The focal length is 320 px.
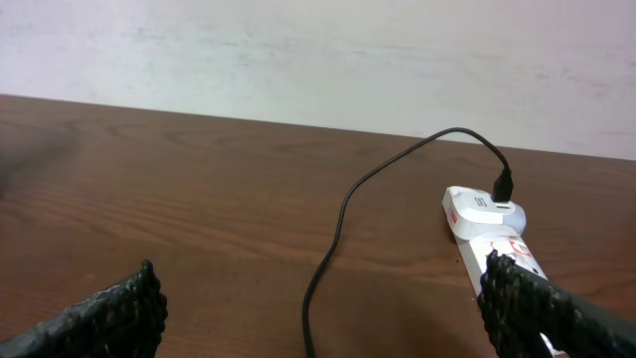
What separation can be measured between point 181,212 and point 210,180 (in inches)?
2.86

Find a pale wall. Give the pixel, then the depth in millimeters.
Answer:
(318, 50), 550 millimeters

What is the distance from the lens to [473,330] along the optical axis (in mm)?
269

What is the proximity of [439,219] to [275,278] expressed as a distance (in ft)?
0.702

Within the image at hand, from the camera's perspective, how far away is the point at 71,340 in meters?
0.061

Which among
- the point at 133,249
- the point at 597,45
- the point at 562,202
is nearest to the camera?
the point at 133,249

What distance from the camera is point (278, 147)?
1.740 ft

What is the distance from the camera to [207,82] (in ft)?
1.957

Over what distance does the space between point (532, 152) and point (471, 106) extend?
0.449 ft

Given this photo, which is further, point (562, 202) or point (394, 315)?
point (562, 202)

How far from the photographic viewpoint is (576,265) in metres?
0.341

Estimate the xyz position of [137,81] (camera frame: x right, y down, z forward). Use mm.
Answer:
(-340, -185, 613)

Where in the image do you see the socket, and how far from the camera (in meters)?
(485, 224), 0.315 meters

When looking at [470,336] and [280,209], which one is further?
[280,209]

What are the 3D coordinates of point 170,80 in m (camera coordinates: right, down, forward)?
(-0.272, -0.183, 0.604)

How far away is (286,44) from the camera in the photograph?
0.552 meters

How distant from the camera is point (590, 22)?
47.8 centimetres

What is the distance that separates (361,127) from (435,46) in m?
0.185

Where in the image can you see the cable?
(343, 209)

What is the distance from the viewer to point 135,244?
1.084 ft
